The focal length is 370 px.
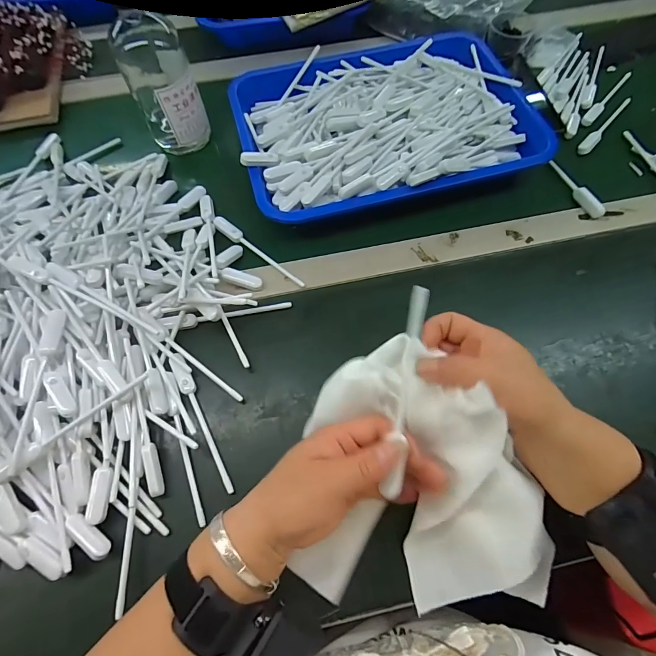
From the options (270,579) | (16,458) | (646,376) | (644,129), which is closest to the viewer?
(270,579)

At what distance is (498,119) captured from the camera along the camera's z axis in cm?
49.0

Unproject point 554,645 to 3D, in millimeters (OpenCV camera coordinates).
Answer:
(145, 203, 240)

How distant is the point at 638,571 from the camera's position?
22.7cm

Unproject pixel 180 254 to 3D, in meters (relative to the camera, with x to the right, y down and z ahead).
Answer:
(-0.164, -0.082, 0.415)

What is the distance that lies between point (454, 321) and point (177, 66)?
43.2 cm

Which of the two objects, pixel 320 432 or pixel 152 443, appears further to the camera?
pixel 152 443

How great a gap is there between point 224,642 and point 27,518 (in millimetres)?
203

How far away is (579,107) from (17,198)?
759mm

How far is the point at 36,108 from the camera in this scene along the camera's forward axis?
52.6cm

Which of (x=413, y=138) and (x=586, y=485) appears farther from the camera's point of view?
(x=413, y=138)

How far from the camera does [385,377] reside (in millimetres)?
271

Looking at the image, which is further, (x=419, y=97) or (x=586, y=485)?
(x=419, y=97)

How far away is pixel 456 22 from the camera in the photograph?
573mm

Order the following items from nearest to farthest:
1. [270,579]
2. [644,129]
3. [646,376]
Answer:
[270,579] → [646,376] → [644,129]

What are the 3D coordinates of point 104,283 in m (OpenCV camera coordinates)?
(-0.224, -0.045, 0.374)

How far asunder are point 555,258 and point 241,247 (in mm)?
360

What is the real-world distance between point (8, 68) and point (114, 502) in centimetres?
60.4

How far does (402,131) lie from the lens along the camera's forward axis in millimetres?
440

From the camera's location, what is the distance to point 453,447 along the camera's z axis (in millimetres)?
268

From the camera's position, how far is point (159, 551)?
30.9 centimetres

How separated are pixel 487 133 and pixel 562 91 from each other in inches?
6.57

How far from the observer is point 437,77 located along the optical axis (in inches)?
20.79
